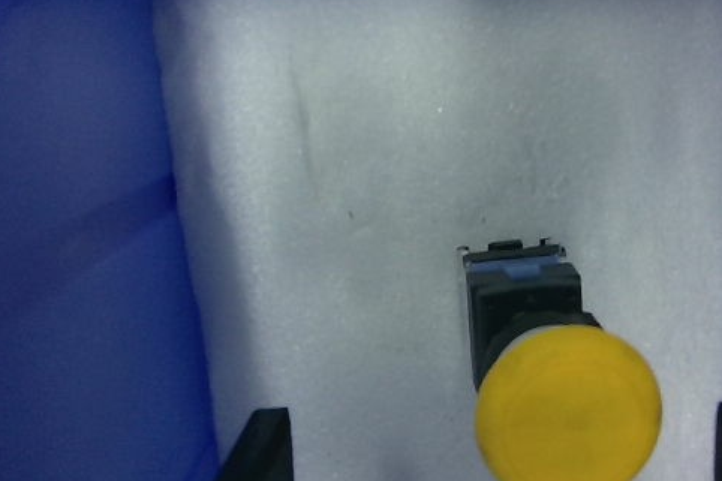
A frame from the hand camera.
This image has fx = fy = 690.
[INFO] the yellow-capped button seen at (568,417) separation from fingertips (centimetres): 2.8
